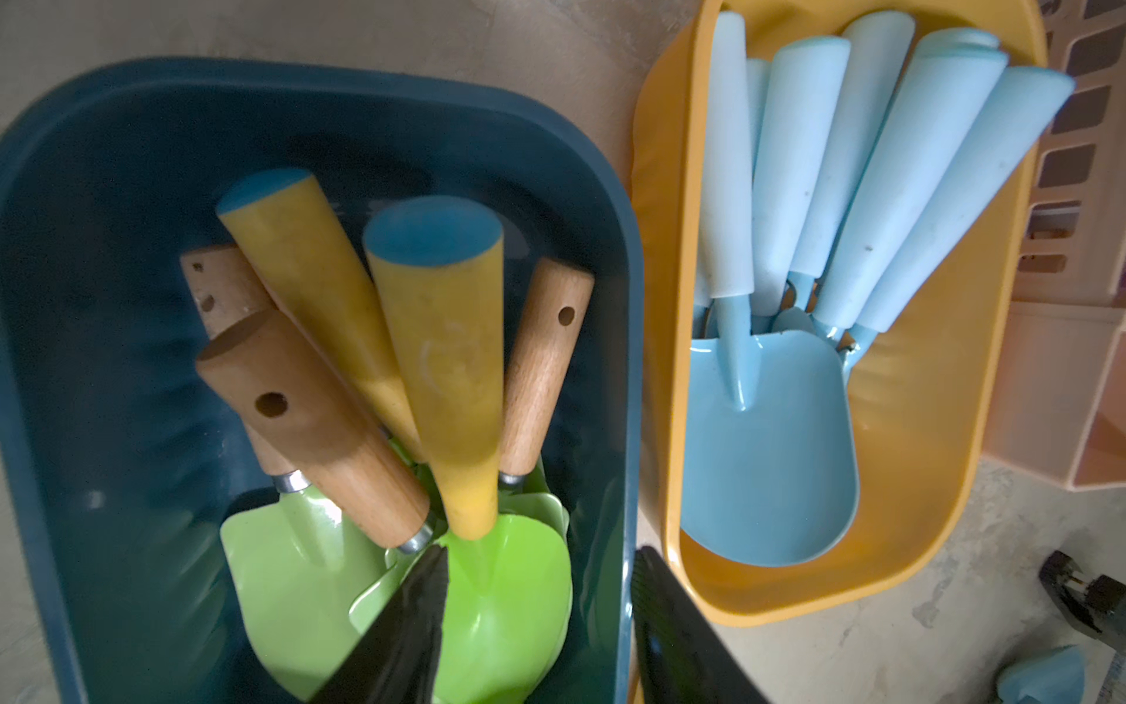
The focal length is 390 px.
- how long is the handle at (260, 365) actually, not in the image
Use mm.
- 82 millimetres
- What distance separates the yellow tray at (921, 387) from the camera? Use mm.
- 197 millimetres
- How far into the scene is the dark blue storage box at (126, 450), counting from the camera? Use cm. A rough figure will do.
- 12 centimetres
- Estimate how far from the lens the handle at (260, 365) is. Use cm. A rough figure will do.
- 9 centimetres
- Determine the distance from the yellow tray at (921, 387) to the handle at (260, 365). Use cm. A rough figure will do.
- 28 centimetres
